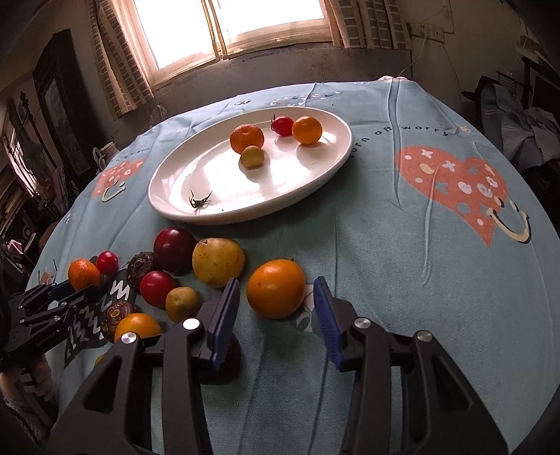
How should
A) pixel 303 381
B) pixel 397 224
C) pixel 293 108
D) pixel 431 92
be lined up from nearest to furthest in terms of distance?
pixel 303 381, pixel 397 224, pixel 293 108, pixel 431 92

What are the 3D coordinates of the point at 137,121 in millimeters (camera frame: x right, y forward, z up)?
(-937, 1089, 716)

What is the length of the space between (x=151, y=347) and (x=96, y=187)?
1.542 ft

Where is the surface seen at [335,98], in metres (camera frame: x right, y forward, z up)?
(0.110, 0.344, 0.244)

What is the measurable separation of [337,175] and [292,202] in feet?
0.223

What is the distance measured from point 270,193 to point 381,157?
0.419 feet

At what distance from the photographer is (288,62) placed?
804 millimetres

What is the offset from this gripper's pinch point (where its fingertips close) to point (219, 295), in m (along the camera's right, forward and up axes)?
(-0.044, 0.022, -0.013)

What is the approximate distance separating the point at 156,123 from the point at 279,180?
1.194 meters

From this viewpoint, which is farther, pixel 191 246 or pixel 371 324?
pixel 191 246

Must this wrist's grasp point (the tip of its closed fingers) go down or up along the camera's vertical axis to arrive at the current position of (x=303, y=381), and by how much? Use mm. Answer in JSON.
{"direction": "down", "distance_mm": 50}

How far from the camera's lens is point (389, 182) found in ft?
0.589

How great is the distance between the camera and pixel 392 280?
123mm

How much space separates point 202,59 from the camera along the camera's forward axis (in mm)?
821

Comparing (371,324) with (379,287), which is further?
(379,287)

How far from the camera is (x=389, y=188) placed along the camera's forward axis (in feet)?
0.574

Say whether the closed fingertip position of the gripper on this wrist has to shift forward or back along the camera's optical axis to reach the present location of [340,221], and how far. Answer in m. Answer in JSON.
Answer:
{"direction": "forward", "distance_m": 0.038}

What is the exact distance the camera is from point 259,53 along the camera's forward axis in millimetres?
783

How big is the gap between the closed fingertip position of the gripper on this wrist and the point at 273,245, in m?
0.048

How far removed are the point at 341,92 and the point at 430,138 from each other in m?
0.231

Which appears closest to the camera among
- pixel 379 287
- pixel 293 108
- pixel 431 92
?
pixel 379 287

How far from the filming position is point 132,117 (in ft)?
3.497

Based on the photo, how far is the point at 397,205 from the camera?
15.9cm

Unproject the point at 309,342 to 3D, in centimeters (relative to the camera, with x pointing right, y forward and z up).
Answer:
(1.9, 11.4, -6.8)

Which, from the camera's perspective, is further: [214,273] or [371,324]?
[214,273]

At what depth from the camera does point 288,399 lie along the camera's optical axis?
0.094 metres

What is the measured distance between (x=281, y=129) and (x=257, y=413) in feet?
1.033
